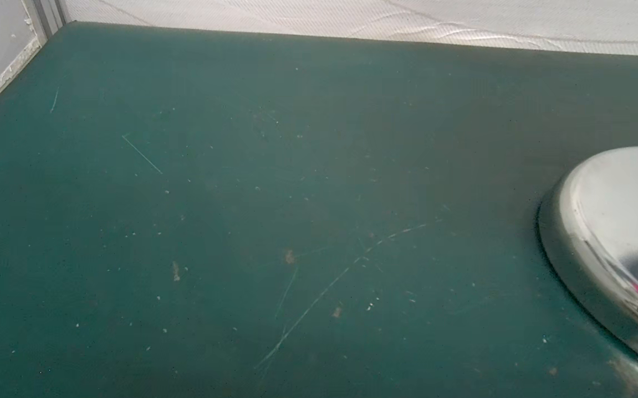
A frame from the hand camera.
If I'm looking through this camera, how far away is pixel (x=129, y=304), in meters? Return JSON.

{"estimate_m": 0.16}

Where along the depth axis is pixel (x=48, y=265), counting from the camera, in meters? Return JSON.

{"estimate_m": 0.17}

What is the true 3D distance from pixel (x=279, y=3) to pixel (x=129, y=304), in meters? Return JSON.

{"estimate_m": 0.32}

What's the as-the-crow-flies distance from pixel (x=136, y=196) to pixel (x=122, y=331), in meters? Return JSON.

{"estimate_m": 0.09}

